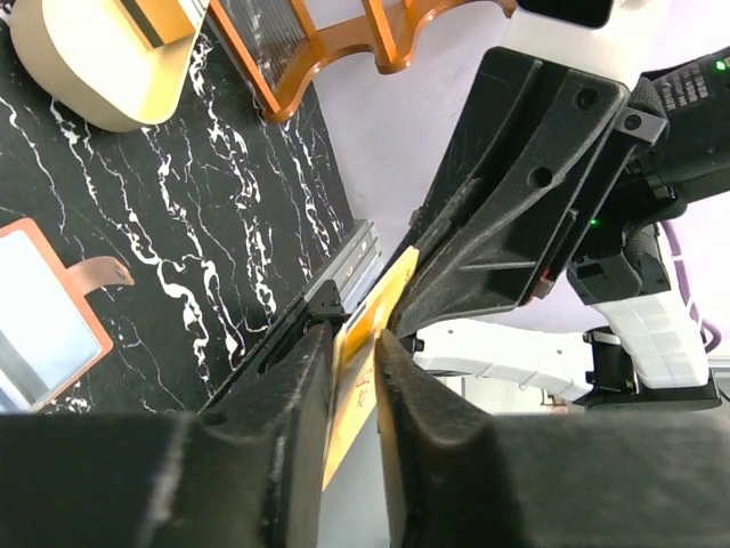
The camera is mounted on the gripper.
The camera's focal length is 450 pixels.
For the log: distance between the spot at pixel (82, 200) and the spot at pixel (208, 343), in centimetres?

16.3 cm

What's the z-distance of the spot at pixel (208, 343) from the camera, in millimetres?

414 mm

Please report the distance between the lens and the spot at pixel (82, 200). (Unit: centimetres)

31.1 cm

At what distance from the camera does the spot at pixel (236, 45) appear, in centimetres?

44.0 cm

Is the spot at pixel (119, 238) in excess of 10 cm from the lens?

yes

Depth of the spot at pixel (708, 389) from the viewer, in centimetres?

40.7 cm

